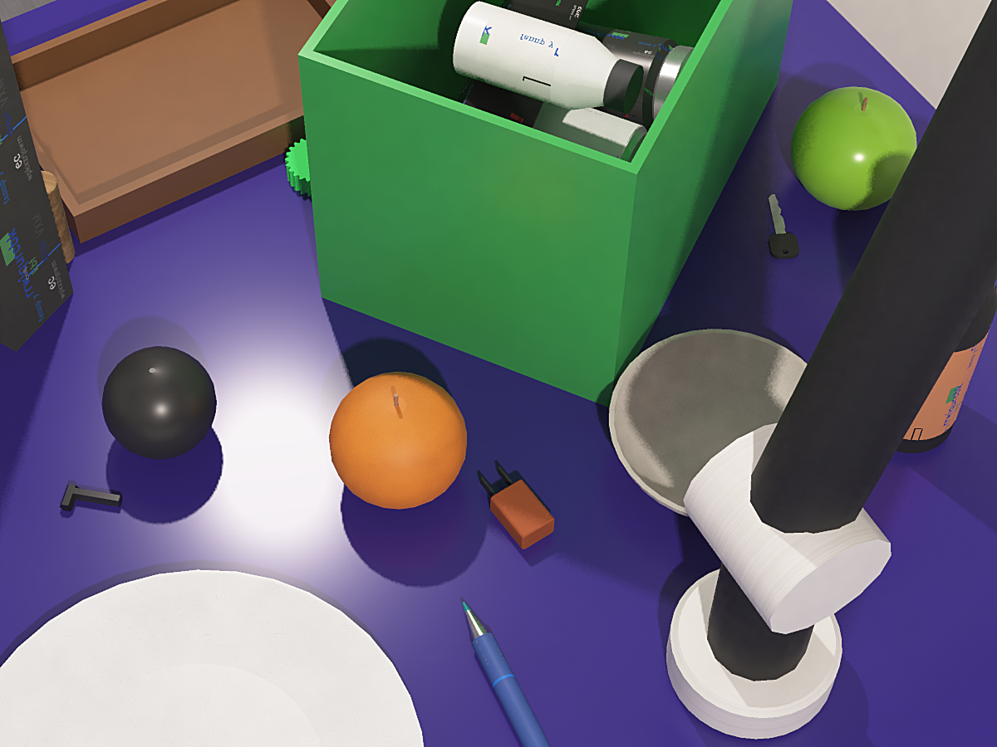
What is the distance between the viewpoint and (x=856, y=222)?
1296 millimetres

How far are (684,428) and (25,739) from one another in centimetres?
42.5

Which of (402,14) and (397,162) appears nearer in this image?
(397,162)

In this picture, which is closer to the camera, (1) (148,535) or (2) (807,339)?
(1) (148,535)

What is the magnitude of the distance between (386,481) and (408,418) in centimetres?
3.8

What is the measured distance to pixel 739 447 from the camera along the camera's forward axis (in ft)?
3.185

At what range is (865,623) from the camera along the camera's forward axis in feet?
3.696

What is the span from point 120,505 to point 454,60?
33.2 cm

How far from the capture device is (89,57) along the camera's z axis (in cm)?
136.3

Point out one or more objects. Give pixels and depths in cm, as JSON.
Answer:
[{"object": "hex key", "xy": [87, 496], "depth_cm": 115.9}, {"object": "bottle", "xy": [543, 61], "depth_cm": 115.7}]

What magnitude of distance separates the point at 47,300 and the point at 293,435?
18.2 centimetres

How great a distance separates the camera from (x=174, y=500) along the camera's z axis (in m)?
1.166

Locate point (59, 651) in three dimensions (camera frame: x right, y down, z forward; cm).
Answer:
(-24.4, 15.5, 109.5)

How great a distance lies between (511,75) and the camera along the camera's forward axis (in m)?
1.169

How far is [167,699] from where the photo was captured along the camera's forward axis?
1088 millimetres

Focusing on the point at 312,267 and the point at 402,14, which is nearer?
the point at 402,14

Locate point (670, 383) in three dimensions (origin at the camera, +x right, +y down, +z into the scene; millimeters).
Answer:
(105, 6, 1202)

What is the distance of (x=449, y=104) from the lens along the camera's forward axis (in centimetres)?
105.4
